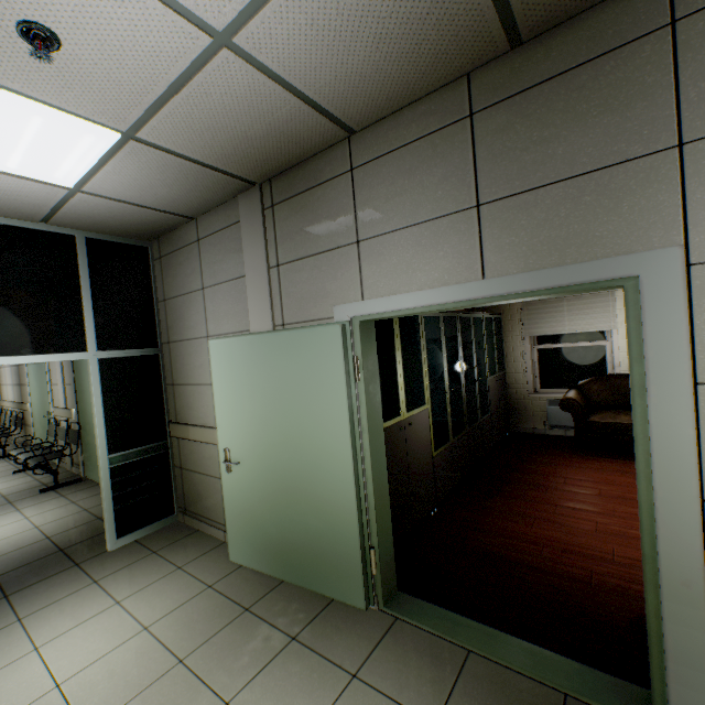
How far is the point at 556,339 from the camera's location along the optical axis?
6.25 metres

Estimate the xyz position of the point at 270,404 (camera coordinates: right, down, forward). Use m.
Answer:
(-0.66, 0.42, 2.83)

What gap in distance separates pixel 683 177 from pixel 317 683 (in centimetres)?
307

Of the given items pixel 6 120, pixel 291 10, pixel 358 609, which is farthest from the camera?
pixel 358 609

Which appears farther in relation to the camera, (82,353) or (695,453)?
(82,353)

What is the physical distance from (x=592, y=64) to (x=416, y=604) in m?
3.27

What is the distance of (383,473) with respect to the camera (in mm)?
2604

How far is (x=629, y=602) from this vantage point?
94.1 inches

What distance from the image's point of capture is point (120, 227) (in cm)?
359

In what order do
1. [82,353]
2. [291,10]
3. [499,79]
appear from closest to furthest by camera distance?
[291,10] < [499,79] < [82,353]

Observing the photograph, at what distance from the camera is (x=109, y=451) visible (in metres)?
3.69

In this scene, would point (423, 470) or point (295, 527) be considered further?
point (423, 470)

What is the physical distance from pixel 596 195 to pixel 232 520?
3484 mm

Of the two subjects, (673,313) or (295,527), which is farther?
(295,527)

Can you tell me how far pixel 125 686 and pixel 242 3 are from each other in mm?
3555

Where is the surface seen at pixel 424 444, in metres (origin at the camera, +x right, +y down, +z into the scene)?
(0.75, 0.96, 3.68)

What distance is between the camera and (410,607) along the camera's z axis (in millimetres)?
2475

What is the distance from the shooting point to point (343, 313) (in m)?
2.50

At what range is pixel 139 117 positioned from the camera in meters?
2.00

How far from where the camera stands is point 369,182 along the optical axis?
2324mm

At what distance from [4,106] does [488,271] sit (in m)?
2.68

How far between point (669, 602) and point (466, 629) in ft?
3.87

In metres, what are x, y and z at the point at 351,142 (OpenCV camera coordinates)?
(0.00, -1.42, 2.38)
